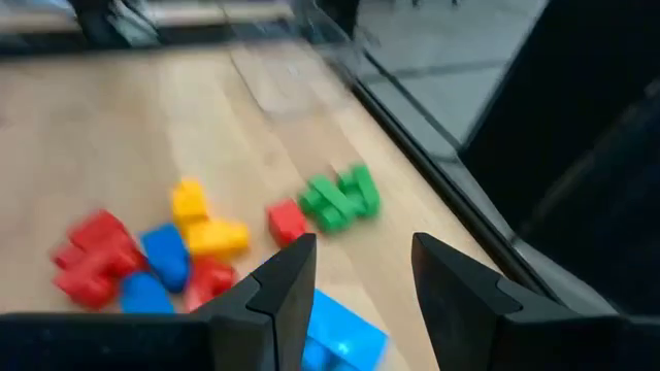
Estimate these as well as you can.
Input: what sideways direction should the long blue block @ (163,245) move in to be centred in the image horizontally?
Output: right
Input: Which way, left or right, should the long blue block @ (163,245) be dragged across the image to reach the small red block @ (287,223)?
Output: right
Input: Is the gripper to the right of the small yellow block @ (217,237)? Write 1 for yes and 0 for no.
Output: 1
